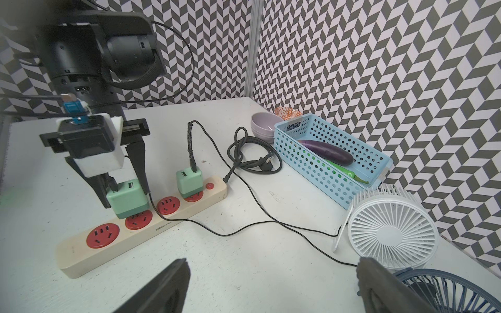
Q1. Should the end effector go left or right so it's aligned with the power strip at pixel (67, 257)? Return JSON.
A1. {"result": "left"}

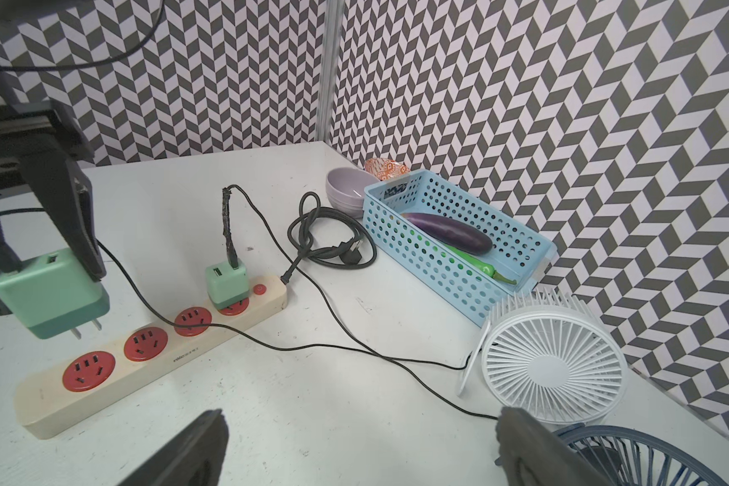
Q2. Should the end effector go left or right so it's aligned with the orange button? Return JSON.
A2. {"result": "left"}

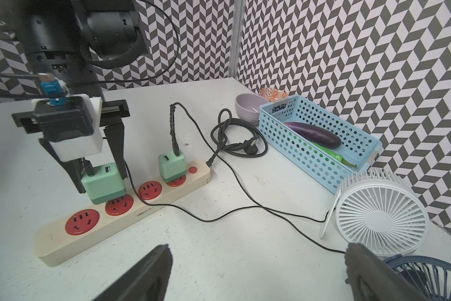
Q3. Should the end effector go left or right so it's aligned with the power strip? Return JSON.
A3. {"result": "left"}

